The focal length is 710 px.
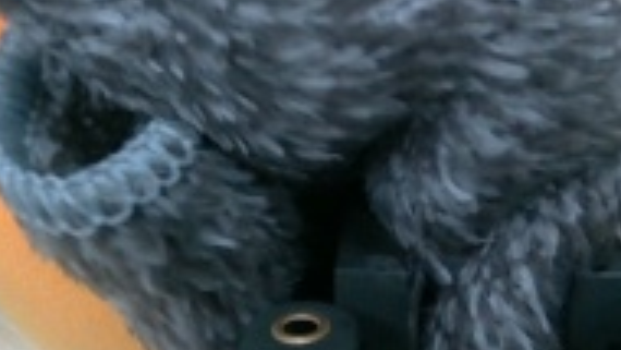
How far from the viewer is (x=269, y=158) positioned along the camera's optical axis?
77mm

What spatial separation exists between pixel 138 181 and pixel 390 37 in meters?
0.030

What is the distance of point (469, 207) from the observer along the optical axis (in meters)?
0.075

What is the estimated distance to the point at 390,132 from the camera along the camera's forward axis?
0.078m

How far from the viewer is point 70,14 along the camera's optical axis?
7.4 cm

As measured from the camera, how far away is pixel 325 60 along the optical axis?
71mm

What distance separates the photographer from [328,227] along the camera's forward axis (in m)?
0.087

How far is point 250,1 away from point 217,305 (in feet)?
0.113

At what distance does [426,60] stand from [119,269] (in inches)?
1.56

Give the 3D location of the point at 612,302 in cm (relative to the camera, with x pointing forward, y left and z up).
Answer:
(7.3, -3.2, -1.4)

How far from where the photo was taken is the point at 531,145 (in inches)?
2.85

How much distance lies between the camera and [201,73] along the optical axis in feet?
0.240

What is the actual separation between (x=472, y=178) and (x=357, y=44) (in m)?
0.018

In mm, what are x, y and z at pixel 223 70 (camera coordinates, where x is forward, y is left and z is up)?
(72, 8, 10)

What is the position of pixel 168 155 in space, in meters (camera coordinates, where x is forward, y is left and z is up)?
(0.078, 0.015, 0.002)

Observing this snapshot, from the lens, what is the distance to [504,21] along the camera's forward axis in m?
0.071
